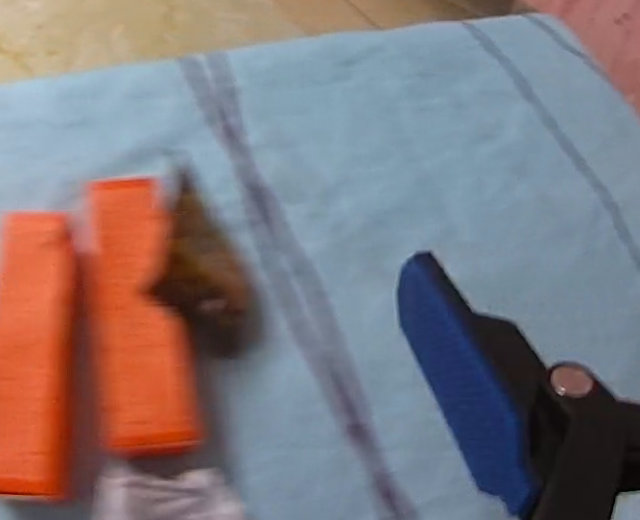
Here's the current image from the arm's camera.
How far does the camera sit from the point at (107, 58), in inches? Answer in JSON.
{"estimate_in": 47.2}

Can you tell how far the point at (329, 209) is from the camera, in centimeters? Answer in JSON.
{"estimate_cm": 23.5}

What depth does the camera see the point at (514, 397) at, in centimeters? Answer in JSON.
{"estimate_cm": 8.3}

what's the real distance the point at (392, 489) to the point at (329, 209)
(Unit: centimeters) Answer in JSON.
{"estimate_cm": 11.1}

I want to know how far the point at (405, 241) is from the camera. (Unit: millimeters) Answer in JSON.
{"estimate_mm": 238}

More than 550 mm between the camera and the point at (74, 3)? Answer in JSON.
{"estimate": true}

